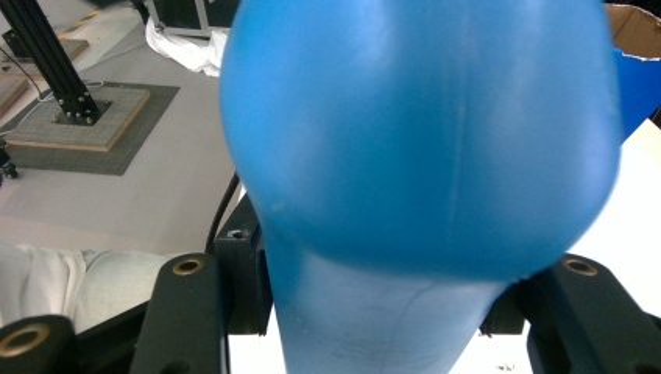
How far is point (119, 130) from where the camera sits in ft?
4.38

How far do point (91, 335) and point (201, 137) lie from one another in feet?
4.60

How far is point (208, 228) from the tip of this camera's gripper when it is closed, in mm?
1063

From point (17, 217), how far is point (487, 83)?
4.823ft

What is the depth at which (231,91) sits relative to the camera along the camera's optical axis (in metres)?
0.05

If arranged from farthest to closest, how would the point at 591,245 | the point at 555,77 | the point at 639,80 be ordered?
the point at 591,245
the point at 639,80
the point at 555,77

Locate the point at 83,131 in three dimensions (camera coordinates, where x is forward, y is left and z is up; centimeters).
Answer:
(130.7, 95.8, 21.4)

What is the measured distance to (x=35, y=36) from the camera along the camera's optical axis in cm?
112.5

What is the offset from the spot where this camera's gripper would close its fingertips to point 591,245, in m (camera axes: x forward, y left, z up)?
(0.222, -0.252, -0.052)

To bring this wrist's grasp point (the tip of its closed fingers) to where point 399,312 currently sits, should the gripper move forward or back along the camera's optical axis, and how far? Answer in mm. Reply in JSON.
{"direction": "back", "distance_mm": 53}

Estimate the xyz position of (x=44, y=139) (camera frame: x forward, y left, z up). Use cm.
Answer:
(127.3, 108.1, 17.9)

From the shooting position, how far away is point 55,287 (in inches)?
14.85

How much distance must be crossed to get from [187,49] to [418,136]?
71.99 inches

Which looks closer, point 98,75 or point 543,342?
point 543,342

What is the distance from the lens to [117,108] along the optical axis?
1417 millimetres

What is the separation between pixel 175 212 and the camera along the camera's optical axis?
1120mm

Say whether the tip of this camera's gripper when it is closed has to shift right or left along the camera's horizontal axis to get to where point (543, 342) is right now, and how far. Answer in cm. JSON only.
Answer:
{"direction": "right", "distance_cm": 3.4}

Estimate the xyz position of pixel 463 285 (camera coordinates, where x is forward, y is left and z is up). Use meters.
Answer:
(0.052, -0.021, -0.015)

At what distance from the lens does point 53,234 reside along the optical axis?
1.05m

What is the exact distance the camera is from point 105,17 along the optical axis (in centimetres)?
199.8

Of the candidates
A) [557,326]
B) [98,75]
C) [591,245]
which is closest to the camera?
[557,326]

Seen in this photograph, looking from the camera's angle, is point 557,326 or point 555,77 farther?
point 557,326

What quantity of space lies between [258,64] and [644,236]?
1.489 ft

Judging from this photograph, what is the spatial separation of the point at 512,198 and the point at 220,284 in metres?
0.06

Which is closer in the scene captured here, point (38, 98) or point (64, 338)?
point (64, 338)

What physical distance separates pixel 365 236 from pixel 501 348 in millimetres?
281

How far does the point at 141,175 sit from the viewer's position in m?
1.22
